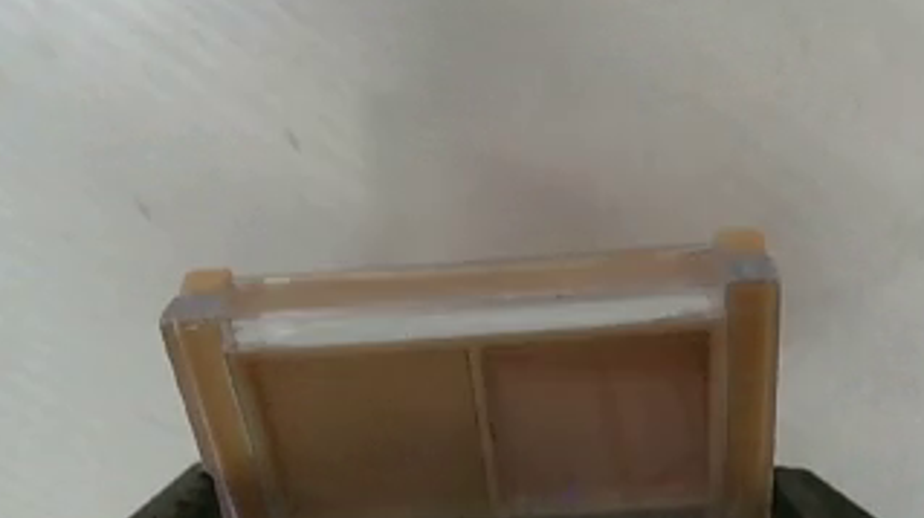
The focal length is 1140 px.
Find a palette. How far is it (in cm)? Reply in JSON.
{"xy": [488, 467], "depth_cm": 13.5}
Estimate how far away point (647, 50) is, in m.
0.170
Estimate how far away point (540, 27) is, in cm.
17.0
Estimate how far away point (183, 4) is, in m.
0.174
